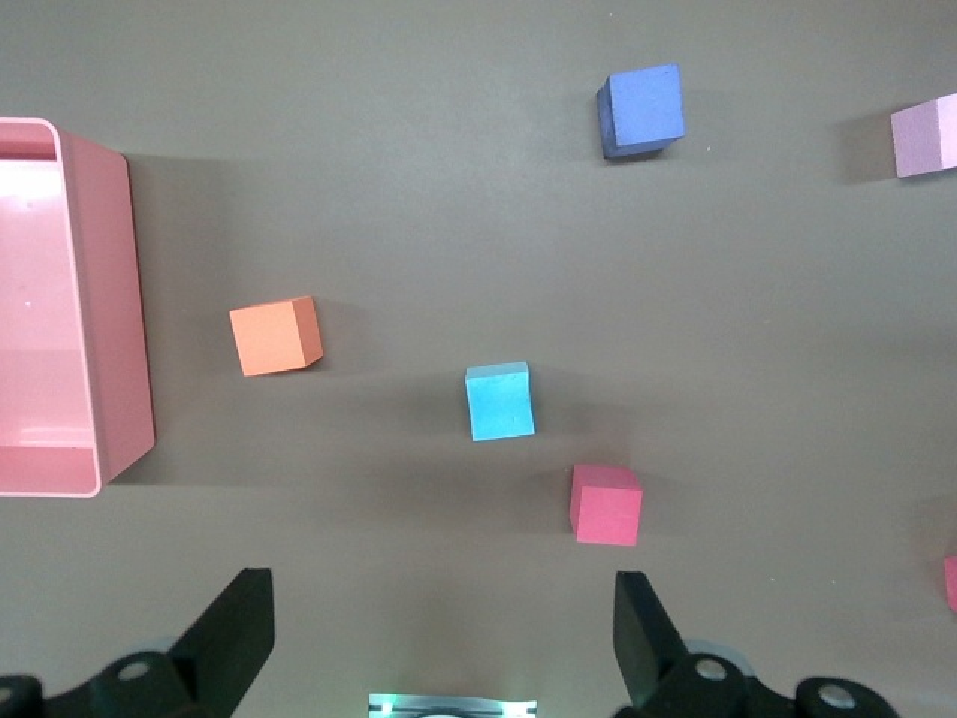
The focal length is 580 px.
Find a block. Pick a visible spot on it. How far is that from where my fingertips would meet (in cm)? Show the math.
Where the fingertips would meet: at (446, 584), depth ≈ 16.4 cm
Block: at (277, 332), depth ≈ 52.7 cm
Forward = object depth - fingertip depth = 52.7 - 16.4 = 36.3 cm
Right of the fingertips ≈ -17.7 cm
Down from the fingertips ≈ -9.2 cm
Total distance = sqrt(forward^2 + right^2 + down^2) = sqrt(36.3^2 + (-17.7)^2 + (-9.2)^2) = 41.4 cm
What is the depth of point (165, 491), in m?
0.627
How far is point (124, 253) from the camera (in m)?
0.558
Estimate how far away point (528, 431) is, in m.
0.543
